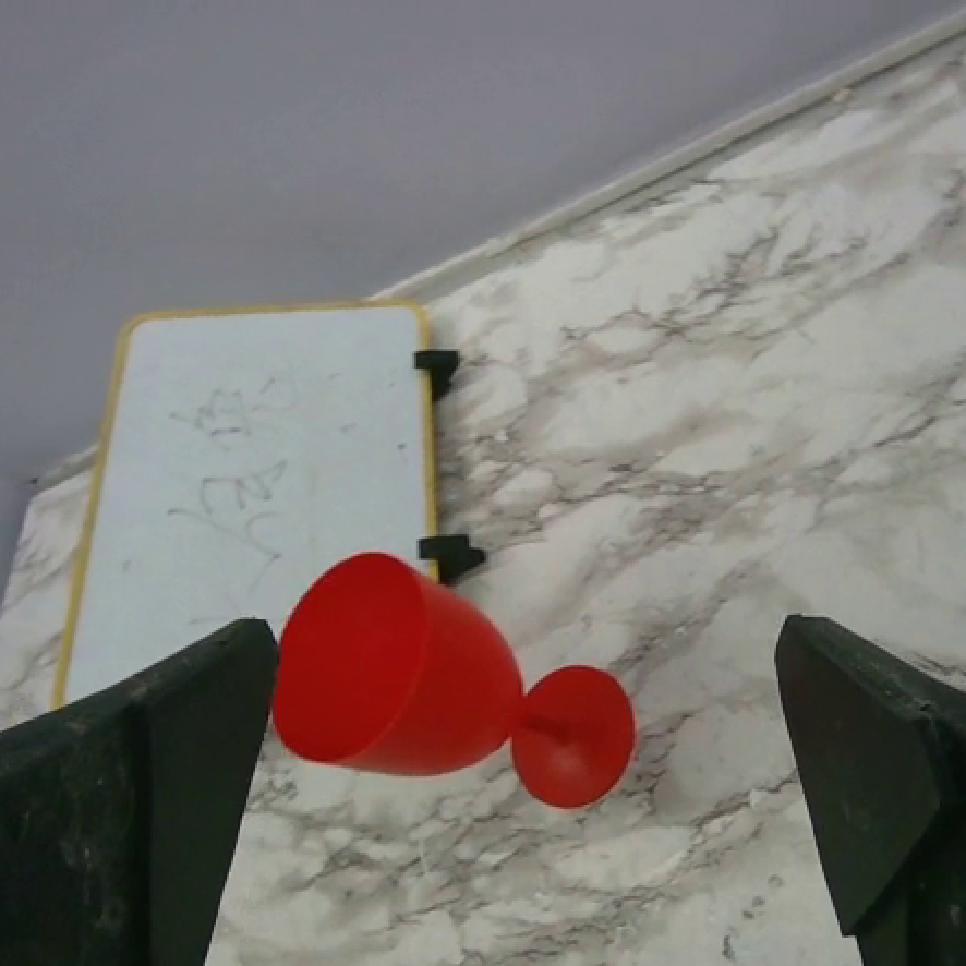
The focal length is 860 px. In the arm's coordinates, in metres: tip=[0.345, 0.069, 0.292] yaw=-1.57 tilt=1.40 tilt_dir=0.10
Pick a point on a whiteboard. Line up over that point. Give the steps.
Whiteboard: at (267, 448)
Where the gripper would land: (887, 834)
Error right in the image ≈ -0.320 m
Error up in the image ≈ 0.254 m
Image right, in the arm's axes = (cos(yaw), sin(yaw)) = (cos(-1.57), sin(-1.57)) = (0.001, -1.000)
Image up, in the arm's axes = (-sin(yaw), cos(yaw)) = (1.000, 0.001)
Move = error right × image right + error up × image up = -0.320 × (0.001, -1.000) + 0.254 × (1.000, 0.001) = (0.254, 0.320) m
New position = tip + move = (0.345, 0.069) + (0.254, 0.320) = (0.599, 0.389) m
Length of the move = √(0.254² + 0.320²) = 0.409 m
Already lined up (within 0.02 m)? 0.409 ≥ 0.02, so no
